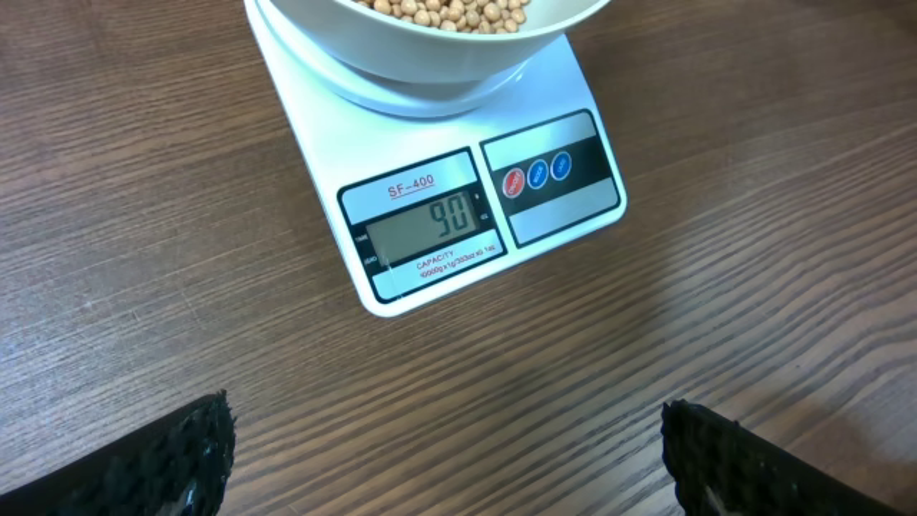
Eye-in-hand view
Estimate the display @ <434, 222>'s real width, not how big it looks in the image.

1.9 cm

The display @ <434, 222> and the scale @ <466, 177>: distance?

2.7 cm

What is the depth value of the display @ <434, 222>?

21.8 cm

